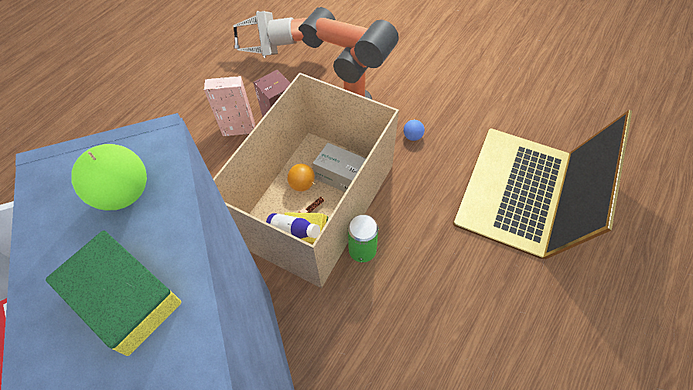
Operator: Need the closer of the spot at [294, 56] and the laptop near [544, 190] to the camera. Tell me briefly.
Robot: Going with the laptop near [544, 190].
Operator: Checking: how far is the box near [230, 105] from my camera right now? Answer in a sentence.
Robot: It's 1149 mm away.
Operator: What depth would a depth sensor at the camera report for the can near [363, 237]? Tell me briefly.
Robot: Close to 941 mm.
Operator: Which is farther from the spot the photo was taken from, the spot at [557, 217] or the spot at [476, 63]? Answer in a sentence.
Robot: I'd go with the spot at [476, 63].
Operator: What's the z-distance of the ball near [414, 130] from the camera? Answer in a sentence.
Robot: It's about 1181 mm away.
